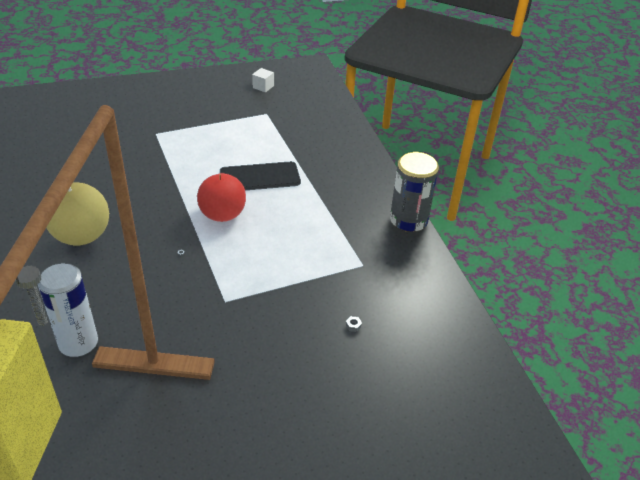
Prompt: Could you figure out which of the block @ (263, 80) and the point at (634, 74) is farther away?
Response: point at (634, 74)

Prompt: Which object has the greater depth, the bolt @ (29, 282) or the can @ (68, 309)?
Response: can

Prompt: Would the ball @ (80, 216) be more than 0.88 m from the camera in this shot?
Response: nope

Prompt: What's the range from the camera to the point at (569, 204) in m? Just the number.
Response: 2.27

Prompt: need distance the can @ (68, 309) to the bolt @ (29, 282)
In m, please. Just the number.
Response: 0.37

